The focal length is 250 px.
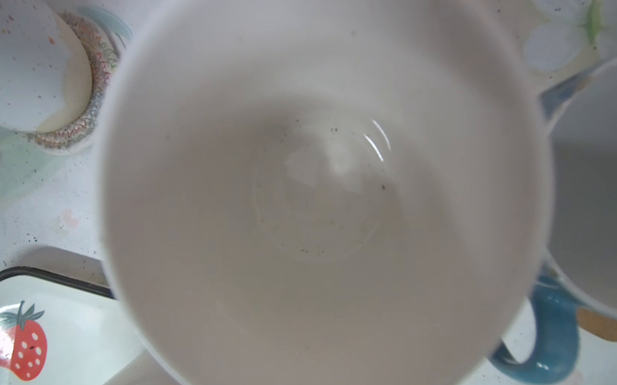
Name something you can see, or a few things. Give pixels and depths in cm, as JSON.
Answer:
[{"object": "light blue cup", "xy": [554, 338], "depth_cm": 9.2}]

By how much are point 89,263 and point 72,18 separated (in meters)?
0.187

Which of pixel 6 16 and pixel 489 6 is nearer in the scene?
pixel 6 16

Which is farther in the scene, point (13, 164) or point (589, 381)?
point (13, 164)

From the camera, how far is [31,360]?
19.8 centimetres

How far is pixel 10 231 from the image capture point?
0.683ft

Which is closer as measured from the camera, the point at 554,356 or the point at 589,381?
the point at 554,356

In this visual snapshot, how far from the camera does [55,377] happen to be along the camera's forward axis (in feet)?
0.646

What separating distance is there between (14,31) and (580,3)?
367 millimetres

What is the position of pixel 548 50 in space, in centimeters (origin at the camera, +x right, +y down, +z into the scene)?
(17.6, -9.7, 19.7)

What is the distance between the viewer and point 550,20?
198 mm

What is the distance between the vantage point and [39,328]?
0.199 metres

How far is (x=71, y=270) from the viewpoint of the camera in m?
0.204

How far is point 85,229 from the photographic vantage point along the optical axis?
20.5 centimetres

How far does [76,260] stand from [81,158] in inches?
3.20

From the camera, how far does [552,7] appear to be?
199mm

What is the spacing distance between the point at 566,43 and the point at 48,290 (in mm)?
442

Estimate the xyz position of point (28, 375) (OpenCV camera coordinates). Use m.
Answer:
(-0.246, 0.150, 0.198)
